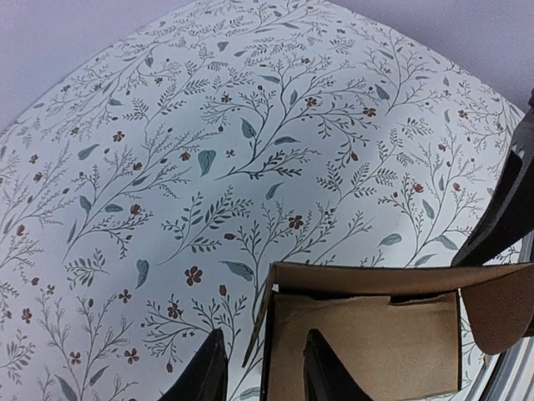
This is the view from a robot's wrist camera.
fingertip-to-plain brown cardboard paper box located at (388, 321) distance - 7.1 cm
